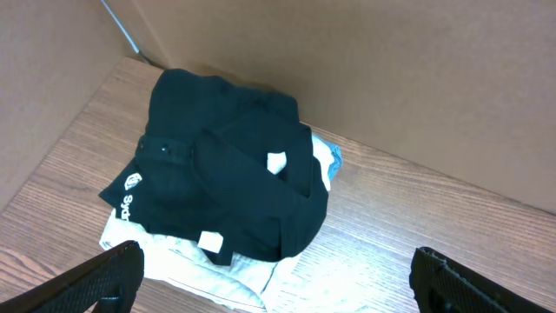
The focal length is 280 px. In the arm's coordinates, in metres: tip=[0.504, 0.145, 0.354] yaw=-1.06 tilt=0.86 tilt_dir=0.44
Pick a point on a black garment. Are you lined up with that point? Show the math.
Black garment: pixel (207, 189)
Where the gripper would land, going straight down: (258, 271)
Error right in the image ≈ -0.063 m
Error up in the image ≈ 0.084 m
Image right, in the arm's axes = (cos(yaw), sin(yaw)) = (cos(-1.06), sin(-1.06)) = (0.489, -0.872)
Image up, in the arm's axes = (-sin(yaw), cos(yaw)) = (0.872, 0.489)
Move = error right * image right + error up * image up = -0.063 * (0.489, -0.872) + 0.084 * (0.872, 0.489) = (0.042, 0.096) m
Target = tip + move = (0.504, 0.145) + (0.042, 0.096) = (0.546, 0.241) m
Distance to move = sqrt(0.042^2 + 0.096^2) = 0.105 m
Lined up (within 0.02 m)? 0.105 >= 0.02, so no
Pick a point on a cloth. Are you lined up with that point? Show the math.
Cloth: pixel (241, 286)
Where the gripper would land, going straight down: (258, 271)
Error right in the image ≈ -0.020 m
Error up in the image ≈ -0.017 m
Image right, in the arm's axes = (cos(yaw), sin(yaw)) = (cos(-1.06), sin(-1.06)) = (0.489, -0.872)
Image up, in the arm's axes = (-sin(yaw), cos(yaw)) = (0.872, 0.489)
Move = error right * image right + error up * image up = -0.020 * (0.489, -0.872) + (-0.017) * (0.872, 0.489) = (-0.025, 0.009) m
Target = tip + move = (0.504, 0.145) + (-0.025, 0.009) = (0.479, 0.154) m
Distance to move = sqrt((-0.025)^2 + 0.009^2) = 0.027 m
Lined up (within 0.02 m)? 0.027 >= 0.02, so no
